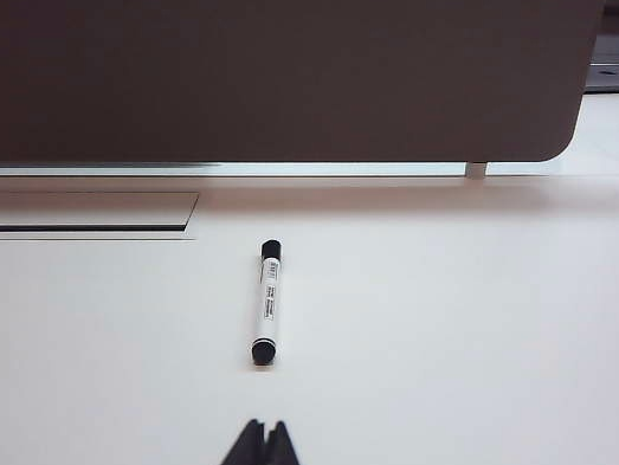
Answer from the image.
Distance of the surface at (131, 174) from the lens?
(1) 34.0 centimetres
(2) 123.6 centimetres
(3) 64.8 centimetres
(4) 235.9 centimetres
(3)
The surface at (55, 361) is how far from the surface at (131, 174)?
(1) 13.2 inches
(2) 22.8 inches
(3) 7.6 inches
(1)
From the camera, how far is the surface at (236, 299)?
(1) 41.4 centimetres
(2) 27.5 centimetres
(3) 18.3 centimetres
(1)
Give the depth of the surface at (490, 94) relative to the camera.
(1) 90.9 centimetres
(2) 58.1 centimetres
(2)
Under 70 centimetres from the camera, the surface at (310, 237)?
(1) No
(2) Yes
(2)
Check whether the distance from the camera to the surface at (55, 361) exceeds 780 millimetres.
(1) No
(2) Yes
(1)
